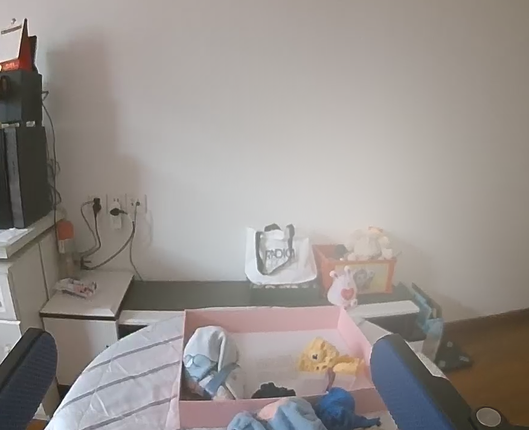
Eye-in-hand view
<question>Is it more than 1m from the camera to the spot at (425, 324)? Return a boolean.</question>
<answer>True</answer>
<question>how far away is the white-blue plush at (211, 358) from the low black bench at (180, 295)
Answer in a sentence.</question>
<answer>The vector from the low black bench at (180, 295) to the white-blue plush at (211, 358) has a length of 1.12m.</answer>
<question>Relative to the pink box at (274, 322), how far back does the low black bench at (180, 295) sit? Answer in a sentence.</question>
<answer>The depth gap between the pink box at (274, 322) and the farther low black bench at (180, 295) is 0.88m.</answer>
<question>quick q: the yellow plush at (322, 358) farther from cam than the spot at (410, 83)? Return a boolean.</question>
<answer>False</answer>
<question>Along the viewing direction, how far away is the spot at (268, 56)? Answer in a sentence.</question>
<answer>The camera is separated from the spot at (268, 56) by 1.63m.</answer>
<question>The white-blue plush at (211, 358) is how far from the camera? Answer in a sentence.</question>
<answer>From the lens, the white-blue plush at (211, 358) is about 0.54m away.</answer>
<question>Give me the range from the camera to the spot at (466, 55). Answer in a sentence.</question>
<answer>The spot at (466, 55) appears at a camera distance of 1.74m.</answer>
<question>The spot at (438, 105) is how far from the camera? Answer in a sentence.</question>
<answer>The camera sees the spot at (438, 105) at a depth of 1.77m.</answer>
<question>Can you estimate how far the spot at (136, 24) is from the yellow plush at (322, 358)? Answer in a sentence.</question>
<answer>The vector from the yellow plush at (322, 358) to the spot at (136, 24) has a length of 1.60m.</answer>
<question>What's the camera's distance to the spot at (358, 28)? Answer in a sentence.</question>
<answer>The distance from the camera to the spot at (358, 28) is 1.65m.</answer>
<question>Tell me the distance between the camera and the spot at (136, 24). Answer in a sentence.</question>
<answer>Measured from the camera, the spot at (136, 24) is 1.53m away.</answer>
